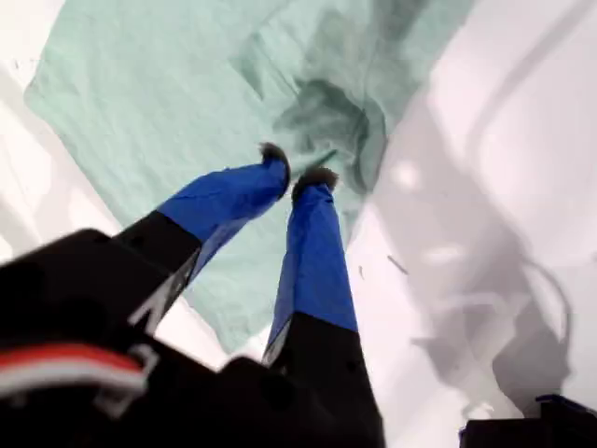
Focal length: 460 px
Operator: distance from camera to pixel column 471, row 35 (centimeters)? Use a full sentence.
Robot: Pixel column 471, row 35 has a depth from the camera of 23.3 cm.
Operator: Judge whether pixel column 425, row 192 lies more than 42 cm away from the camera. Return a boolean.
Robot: False
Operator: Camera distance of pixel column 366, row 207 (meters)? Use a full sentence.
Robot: From the lens, pixel column 366, row 207 is about 0.297 m away.
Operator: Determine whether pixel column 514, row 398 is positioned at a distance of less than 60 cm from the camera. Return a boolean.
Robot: True
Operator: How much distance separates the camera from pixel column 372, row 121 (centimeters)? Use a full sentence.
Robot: The range from the camera to pixel column 372, row 121 is 26.9 cm.
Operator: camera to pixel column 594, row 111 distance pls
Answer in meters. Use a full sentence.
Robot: Pixel column 594, row 111 appears at a camera distance of 0.221 m.
